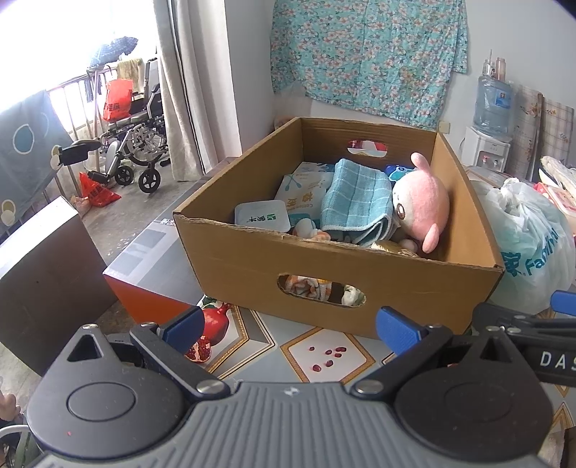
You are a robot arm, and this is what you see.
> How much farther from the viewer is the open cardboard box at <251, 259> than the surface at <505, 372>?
About 19 cm further away.
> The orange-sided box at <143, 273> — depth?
Roughly 42 cm from the viewpoint.
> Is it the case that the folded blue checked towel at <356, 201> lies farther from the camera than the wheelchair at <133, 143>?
no
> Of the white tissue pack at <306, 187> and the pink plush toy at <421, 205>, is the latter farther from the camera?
no
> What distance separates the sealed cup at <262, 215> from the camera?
33 cm.
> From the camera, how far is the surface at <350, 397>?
Roughly 5 cm.
